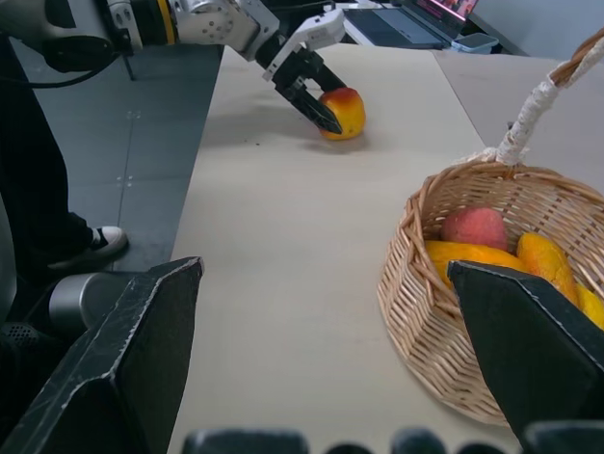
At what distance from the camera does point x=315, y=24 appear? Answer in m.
About 0.410 m from the camera.

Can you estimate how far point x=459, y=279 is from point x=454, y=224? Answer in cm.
It's about 26.4 cm.

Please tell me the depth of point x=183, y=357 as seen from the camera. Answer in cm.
I'd estimate 8.5 cm.

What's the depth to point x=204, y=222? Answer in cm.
The camera is 39.0 cm from point x=204, y=222.

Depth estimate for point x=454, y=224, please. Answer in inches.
Somewhere near 13.5 in.

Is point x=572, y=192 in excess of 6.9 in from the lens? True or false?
true

